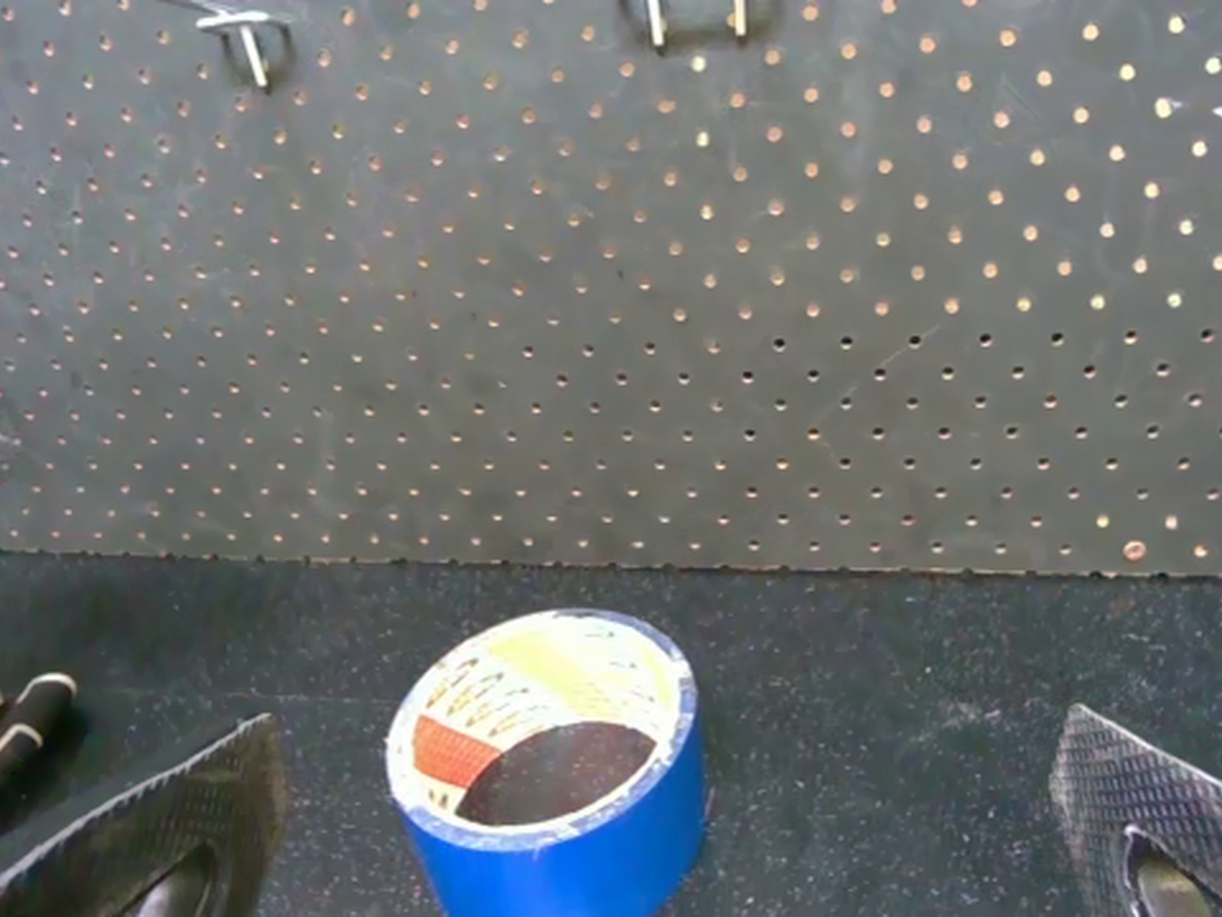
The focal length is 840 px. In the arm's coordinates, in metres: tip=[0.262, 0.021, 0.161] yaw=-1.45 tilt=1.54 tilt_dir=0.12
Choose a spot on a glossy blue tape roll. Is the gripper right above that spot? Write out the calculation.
Glossy blue tape roll: pixel (561, 864)
Where the gripper would land: below the picture
Error right in the picture ~ -0.038 m
Error up in the picture ~ 0.059 m
Picture right, in the arm's axes = (cos(yaw), sin(yaw)) = (cos(-1.45), sin(-1.45)) = (0.121, -0.993)
Picture up, in the arm's axes = (-sin(yaw), cos(yaw)) = (0.993, 0.121)
Move = error right * picture right + error up * picture up = -0.038 * (0.121, -0.993) + 0.059 * (0.993, 0.121) = (0.054, 0.045) m
Target = tip + move = (0.262, 0.021) + (0.054, 0.045) = (0.316, 0.066) m
Distance to move = sqrt(0.054**2 + 0.045**2) = 0.070 m
Lined up (within 0.02 m)? 0.070 >= 0.02, so no
